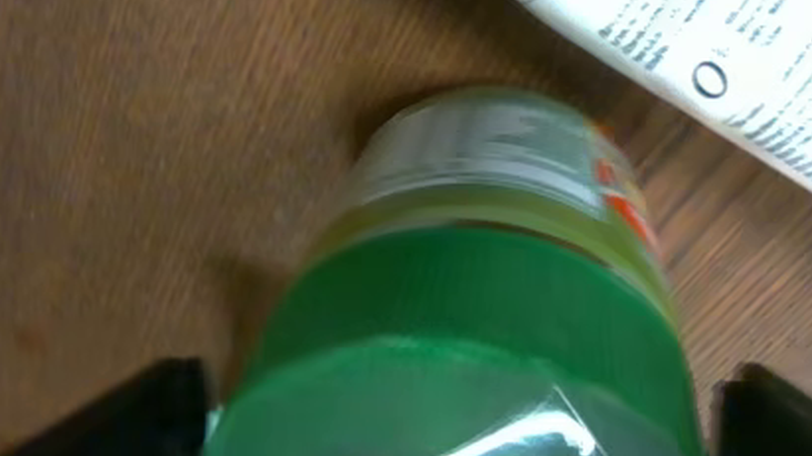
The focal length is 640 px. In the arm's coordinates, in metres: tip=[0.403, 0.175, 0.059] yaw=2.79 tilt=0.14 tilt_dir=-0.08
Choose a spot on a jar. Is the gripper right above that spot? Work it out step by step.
Jar: pixel (477, 344)
Spot straight below the gripper: (489, 187)
Error right in the image ≈ 0.006 m
Error up in the image ≈ 0.028 m (measured in the arm's xy plane; from this camera angle, the point appears below the landing spot)
Image right, in the arm's axes = (cos(yaw), sin(yaw)) = (cos(2.79), sin(2.79)) = (-0.939, 0.344)
Image up, in the arm's axes = (-sin(yaw), cos(yaw)) = (-0.344, -0.939)
Move = error right * image right + error up * image up = 0.006 * (-0.939, 0.344) + 0.028 * (-0.344, -0.939) = (-0.015, -0.024) m
New position = tip + move = (0.403, 0.175) + (-0.015, -0.024) = (0.388, 0.151) m
Length of the move = sqrt((-0.015)^2 + (-0.024)^2) = 0.028 m
Lined up (within 0.02 m)? 0.028 >= 0.02, so no
